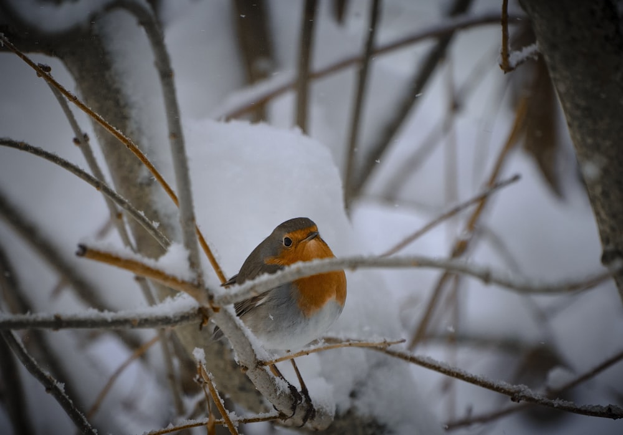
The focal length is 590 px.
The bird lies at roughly seventeen inches from the camera.
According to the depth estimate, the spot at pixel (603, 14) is fourteen inches from the camera.
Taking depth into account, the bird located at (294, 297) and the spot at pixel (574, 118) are nine inches apart.
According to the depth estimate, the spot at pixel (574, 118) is fifteen inches from the camera.
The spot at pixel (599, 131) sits fifteen inches from the camera.
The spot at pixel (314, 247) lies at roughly sixteen inches from the camera.
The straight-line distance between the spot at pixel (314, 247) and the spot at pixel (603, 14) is nine inches.
